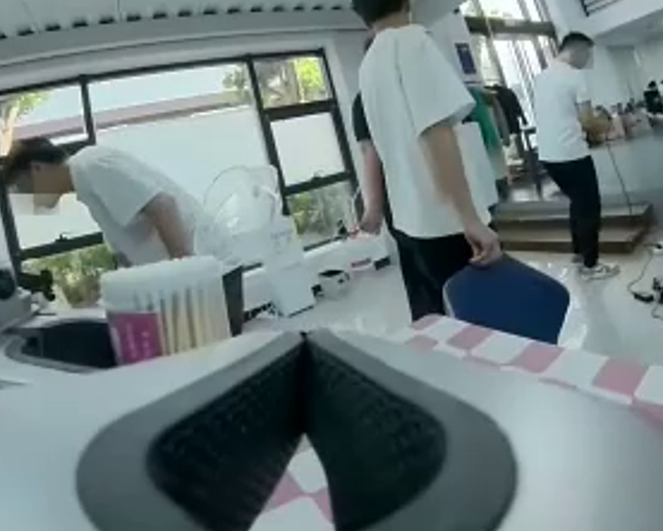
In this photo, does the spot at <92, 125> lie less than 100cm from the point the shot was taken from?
no
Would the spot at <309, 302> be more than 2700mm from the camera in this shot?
yes
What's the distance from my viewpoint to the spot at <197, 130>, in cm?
approximately 322.0cm
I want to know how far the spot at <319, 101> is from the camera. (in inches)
approximately 145.6in
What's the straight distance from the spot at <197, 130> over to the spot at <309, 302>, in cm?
approximately 198.4cm
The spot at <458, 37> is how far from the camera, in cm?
approximately 413.5cm
